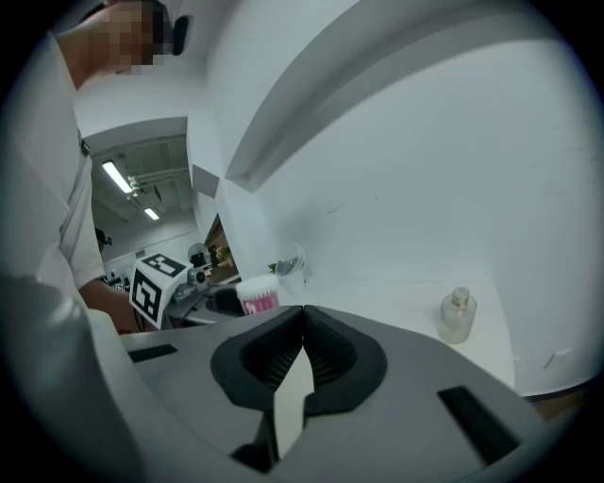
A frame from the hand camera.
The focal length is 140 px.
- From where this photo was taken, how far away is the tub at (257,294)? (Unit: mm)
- It's roughly 154 mm from the lens.
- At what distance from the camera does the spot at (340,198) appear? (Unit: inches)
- The camera is 19 in from the spot at (340,198).
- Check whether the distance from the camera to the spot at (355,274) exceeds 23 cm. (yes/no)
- yes
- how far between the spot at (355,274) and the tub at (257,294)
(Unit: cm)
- About 47 cm apart.
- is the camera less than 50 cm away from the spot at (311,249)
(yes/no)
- no
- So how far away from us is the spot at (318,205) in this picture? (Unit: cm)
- 57 cm from the camera.
